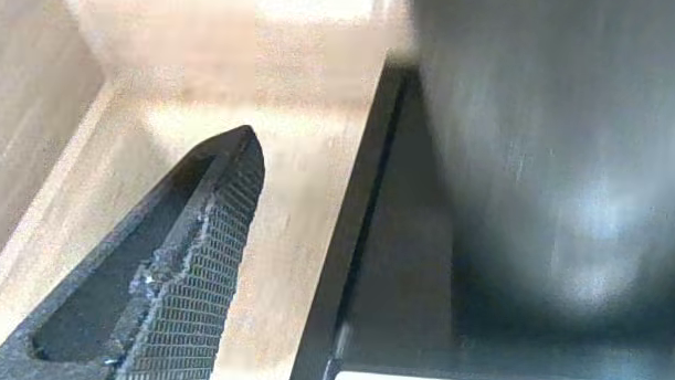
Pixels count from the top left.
Range to the surface at <19, 94> in mm? A rough figure will do. Number only.
247
What's the straight distance from the surface at <0, 139> over to the surface at <19, 94> in mm? A rough figure will do. Number only.
17
Any idea how far the surface at <202, 81> is from the surface at <38, 165> in mm? A rough figure will do. Number only.
64
What is the distance between the camera and the surface at <0, 139> in mm? A rough figure will do. Number only.
239
